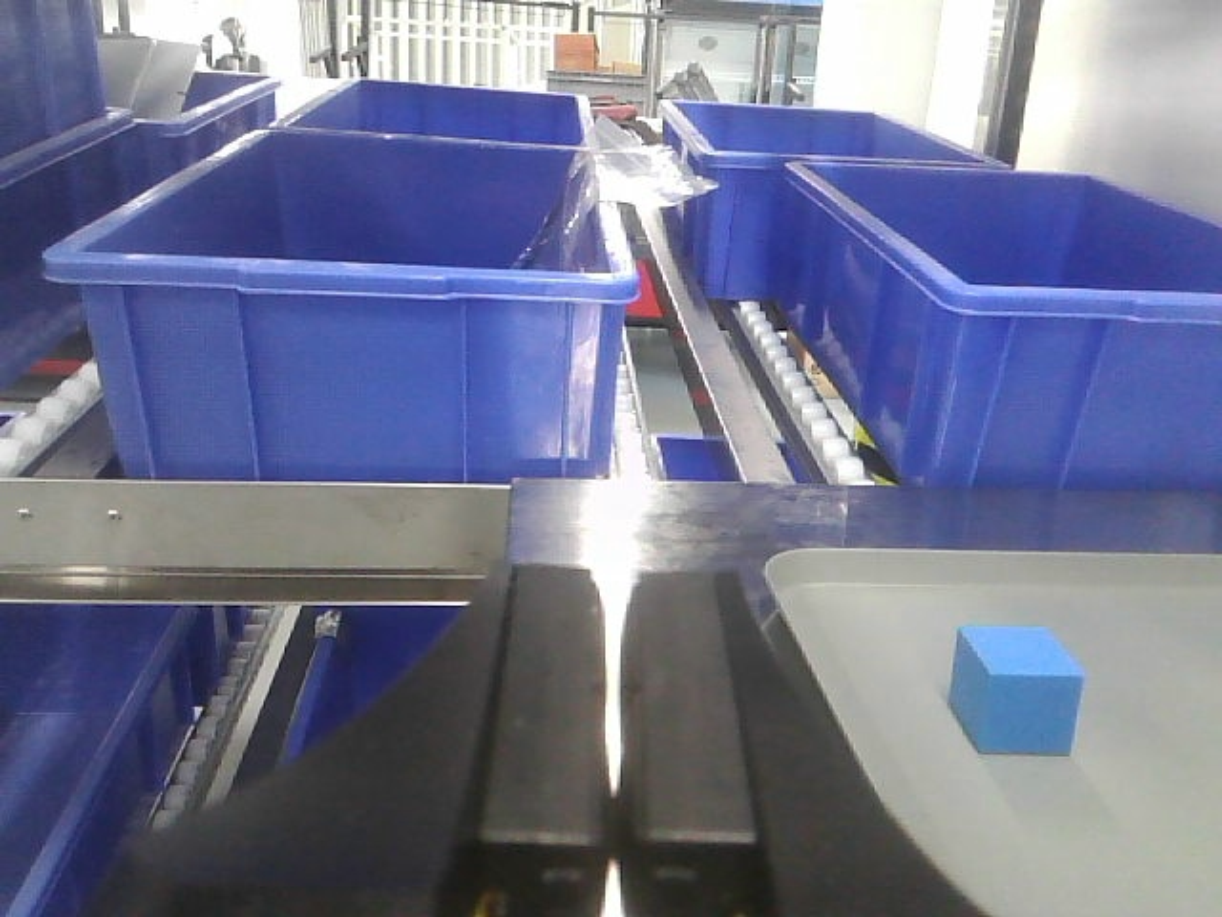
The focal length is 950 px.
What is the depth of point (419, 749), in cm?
7.9
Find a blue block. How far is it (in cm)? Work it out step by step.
Location: (1016, 682)
Opposite edges: (1016, 627), (1016, 753)
Apparent size = 753 - 627 = 126 px
True size ≈ 4.6 cm
Depth = focal length * true size / apparent size = 950 * 4.6 / 126 = 34.7 cm
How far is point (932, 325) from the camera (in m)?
0.63
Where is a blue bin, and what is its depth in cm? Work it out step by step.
Location: (325, 314)
Opposite edges: (84, 303), (622, 309)
Apparent size = sqrt((622 - 84)^2 + (309 - 303)^2) = 538 px
True size ≈ 31.8 cm
Depth = focal length * true size / apparent size = 950 * 31.8 / 538 = 56.2 cm
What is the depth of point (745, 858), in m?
0.07
